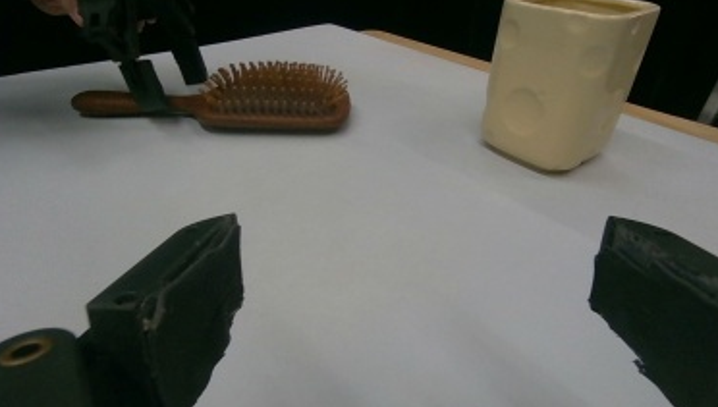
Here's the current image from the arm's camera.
How far is the brush seen at (255, 99) from where the picture was taken (m)? No need to be exact.
=> 0.35
How far off is the brush seen at (255, 99) from pixel (408, 292) (m)? No need to be exact.
=> 0.22
Is pixel (614, 10) farther from the camera than pixel (47, 336)? Yes or no?
=> Yes
